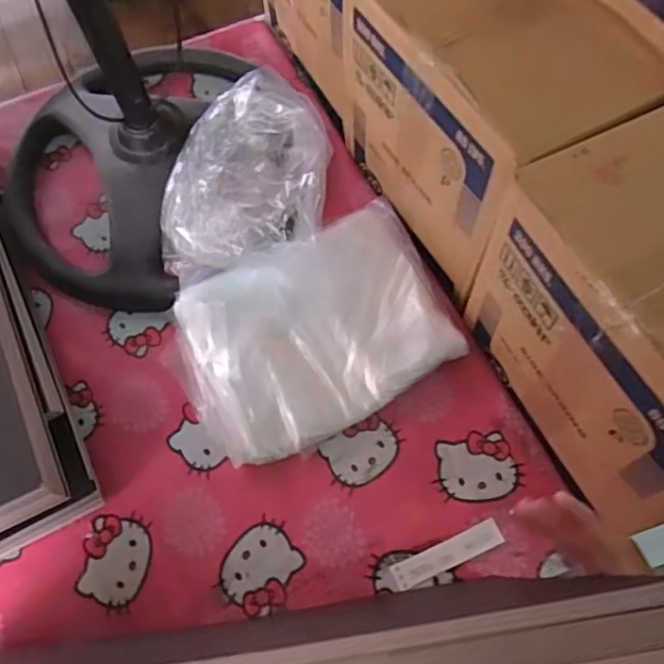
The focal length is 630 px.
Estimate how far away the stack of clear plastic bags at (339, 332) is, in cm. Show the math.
Opposite edges: (191, 396), (429, 278)
Real span ≈ 29.7 cm
Span in pixels = √((429 − 191)² + (396 − 278)²) = 266 px
Depth = focal length × real span / span in pixels = 630 × 29.7 / 266 = 70.3 cm
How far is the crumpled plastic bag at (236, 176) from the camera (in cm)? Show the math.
Opposite edges: (266, 68), (187, 284)
Real span ≈ 25.9 cm
Span in pixels = √((266 − 187)² + (284 − 68)²) = 230 px
Depth = focal length × real span / span in pixels = 630 × 25.9 / 230 = 70.9 cm
